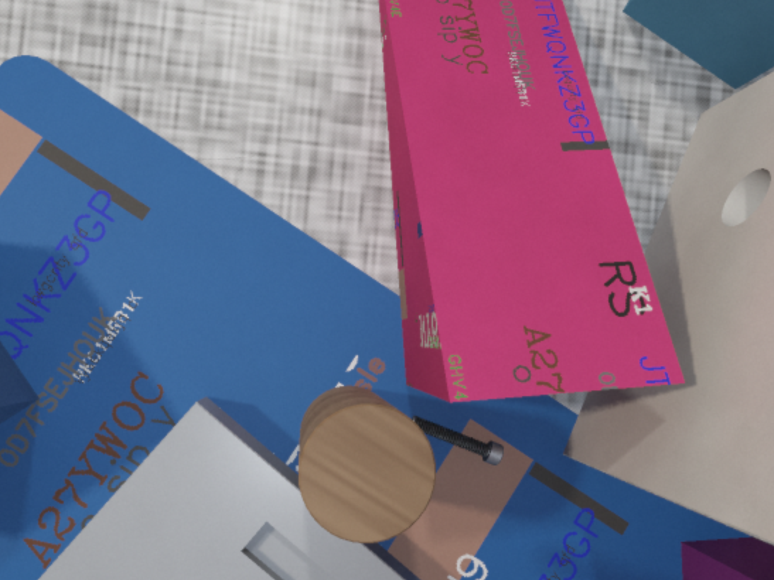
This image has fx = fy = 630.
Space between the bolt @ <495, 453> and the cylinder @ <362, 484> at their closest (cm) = 0.5 centimeters
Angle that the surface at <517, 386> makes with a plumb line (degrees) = 68°
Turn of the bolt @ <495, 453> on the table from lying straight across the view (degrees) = 22°
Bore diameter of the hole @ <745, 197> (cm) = 2.2 centimeters
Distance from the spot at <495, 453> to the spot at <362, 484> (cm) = 9.6 centimeters
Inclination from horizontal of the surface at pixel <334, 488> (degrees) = 0°
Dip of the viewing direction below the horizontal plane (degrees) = 81°
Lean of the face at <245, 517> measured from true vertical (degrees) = 90°
